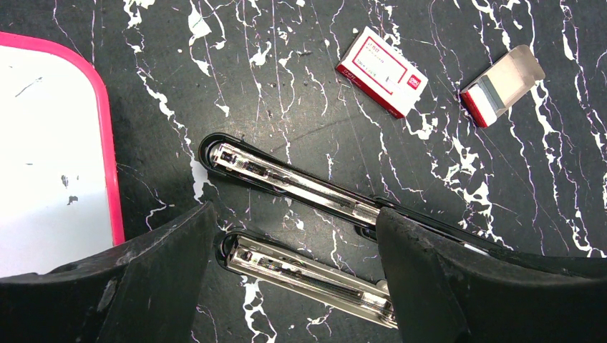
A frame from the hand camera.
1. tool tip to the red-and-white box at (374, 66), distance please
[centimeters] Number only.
15.2
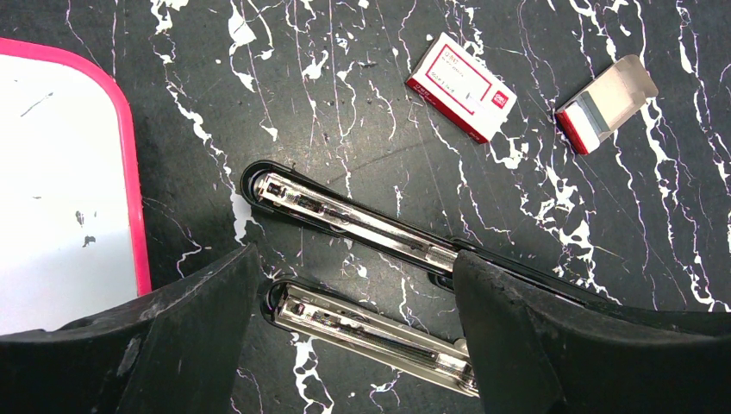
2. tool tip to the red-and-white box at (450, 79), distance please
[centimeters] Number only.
15.2
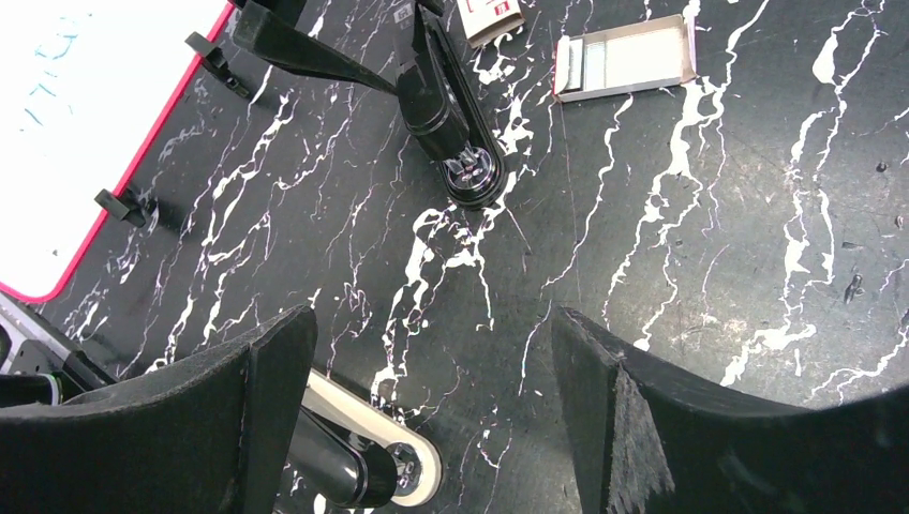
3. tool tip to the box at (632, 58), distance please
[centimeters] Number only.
20.8
